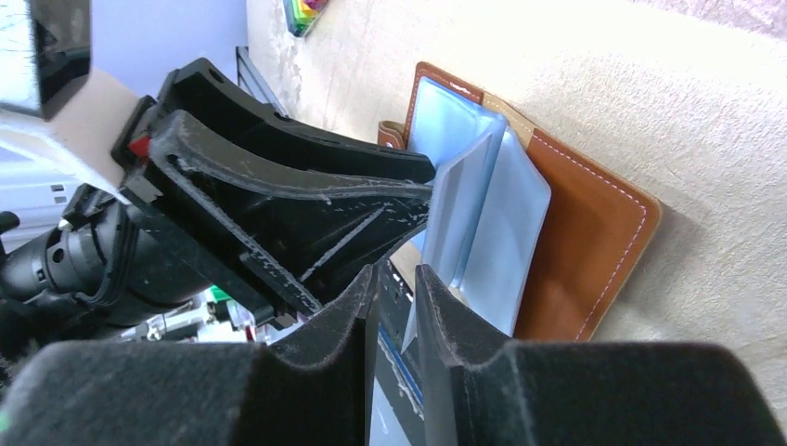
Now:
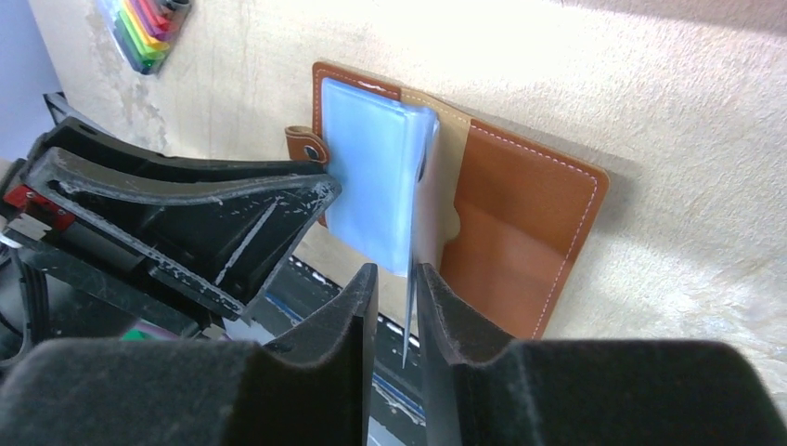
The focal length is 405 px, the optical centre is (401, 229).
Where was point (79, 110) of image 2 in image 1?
[254, 62]
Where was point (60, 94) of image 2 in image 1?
[246, 48]
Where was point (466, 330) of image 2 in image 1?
on the gripper
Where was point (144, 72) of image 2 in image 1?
[296, 34]
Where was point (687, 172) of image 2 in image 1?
[728, 213]
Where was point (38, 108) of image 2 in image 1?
[229, 56]
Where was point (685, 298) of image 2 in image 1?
hidden
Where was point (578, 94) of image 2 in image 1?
[630, 103]
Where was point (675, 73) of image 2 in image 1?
[737, 93]
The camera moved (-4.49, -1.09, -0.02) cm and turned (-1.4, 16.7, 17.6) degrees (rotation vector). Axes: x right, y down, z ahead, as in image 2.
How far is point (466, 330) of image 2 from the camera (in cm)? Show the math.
Match in image 1: it moves with the camera, so can't triangulate
Depth ≈ 8.4 cm
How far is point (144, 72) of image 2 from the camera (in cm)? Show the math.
Match in image 1: (296, 34)
Lens distortion: small
Without the rotation = (296, 34) rotated by (1.4, -16.7, -17.6) degrees = (85, 58)
Disparity in x = 85 − 144 = -59 px
Pixels from centre = 85 − 401 = -316 px
Depth = (focal length × move right − pixels from centre × move ahead) ÷ disparity = (405 × (-4.49) − (-316) × (-0.02)) ÷ (-59) = (-1818.45 − 6.32) ÷ (-59) = -1824.77 ÷ (-59) = 30.9 cm
